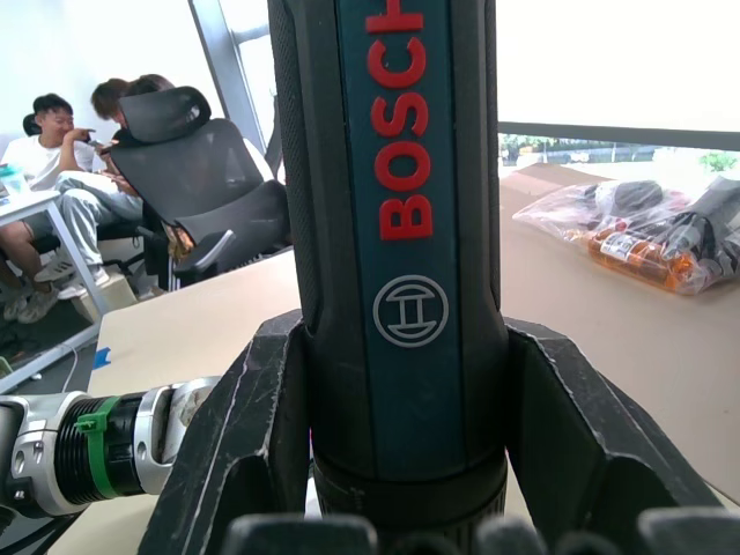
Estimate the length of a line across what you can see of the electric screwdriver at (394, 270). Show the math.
Actual size ≈ 3.2 cm
Edges: (298, 274), (497, 267)
Size in the image = √((497 - 298)² + (274 - 267)²) = 199 px
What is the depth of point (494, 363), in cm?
7.6
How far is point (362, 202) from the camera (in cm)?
6.6
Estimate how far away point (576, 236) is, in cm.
54.0
